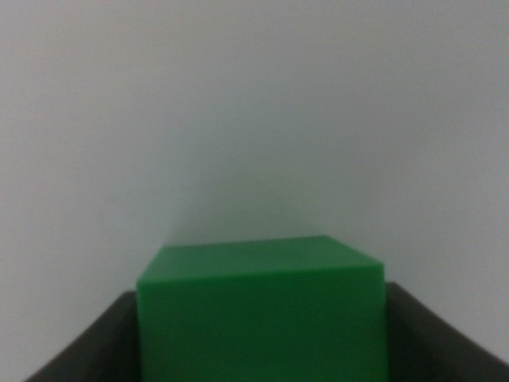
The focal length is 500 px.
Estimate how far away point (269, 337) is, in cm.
10.3
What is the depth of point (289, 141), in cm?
15.8
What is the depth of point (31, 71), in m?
0.154
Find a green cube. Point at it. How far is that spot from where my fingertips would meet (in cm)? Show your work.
Where the fingertips would meet: pixel (265, 330), depth ≈ 11.9 cm
Green cube: pixel (262, 321), depth ≈ 10.3 cm
Ahead = object depth − fingertip depth = 10.3 − 11.9 = -1.6 cm
Right of the fingertips ≈ -0.1 cm
Down from the fingertips ≈ -0.6 cm
Total distance = √(ahead² + right² + down²) = √((-1.6)² + (-0.1)² + (-0.6)²) = 1.7 cm
